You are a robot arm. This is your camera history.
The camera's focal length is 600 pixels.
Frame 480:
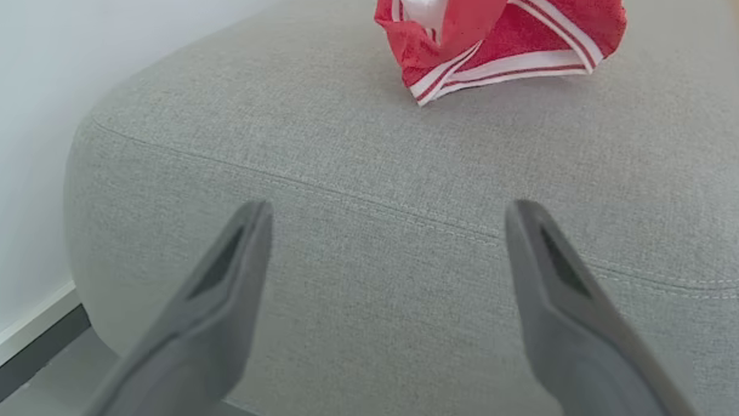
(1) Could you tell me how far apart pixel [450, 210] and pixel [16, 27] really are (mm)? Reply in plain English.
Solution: Somewhere around 419 millimeters.
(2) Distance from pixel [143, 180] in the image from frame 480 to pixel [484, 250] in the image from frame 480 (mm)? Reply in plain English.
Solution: About 245 millimeters, straight-line.
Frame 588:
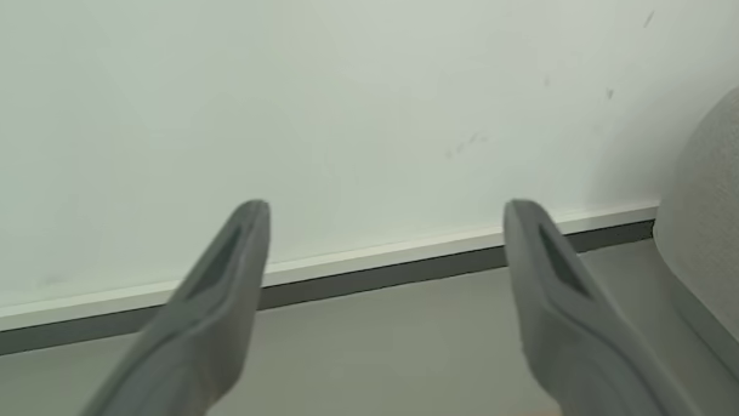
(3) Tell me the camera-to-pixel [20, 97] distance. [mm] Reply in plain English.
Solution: Close to 551 millimeters.
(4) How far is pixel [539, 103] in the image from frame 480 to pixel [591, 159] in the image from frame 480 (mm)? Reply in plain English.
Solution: The distance is about 68 millimeters.
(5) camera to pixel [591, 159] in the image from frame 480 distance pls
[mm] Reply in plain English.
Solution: That's 377 millimeters.
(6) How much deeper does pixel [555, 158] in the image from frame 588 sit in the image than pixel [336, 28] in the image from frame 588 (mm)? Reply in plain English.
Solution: Approximately 147 millimeters.
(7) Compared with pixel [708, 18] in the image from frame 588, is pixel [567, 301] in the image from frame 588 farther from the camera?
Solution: nope
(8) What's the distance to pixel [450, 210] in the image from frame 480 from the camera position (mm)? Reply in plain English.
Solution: 365 millimeters or so.
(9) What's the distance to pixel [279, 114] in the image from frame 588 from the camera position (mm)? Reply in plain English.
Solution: It's about 618 millimeters away.
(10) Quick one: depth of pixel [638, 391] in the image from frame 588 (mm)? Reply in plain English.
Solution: About 86 millimeters from the camera.
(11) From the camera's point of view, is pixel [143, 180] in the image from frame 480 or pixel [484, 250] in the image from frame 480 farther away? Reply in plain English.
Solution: The more distant is pixel [143, 180] in the image from frame 480.
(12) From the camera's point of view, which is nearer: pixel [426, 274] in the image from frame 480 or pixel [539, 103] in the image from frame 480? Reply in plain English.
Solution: Closer: pixel [426, 274] in the image from frame 480
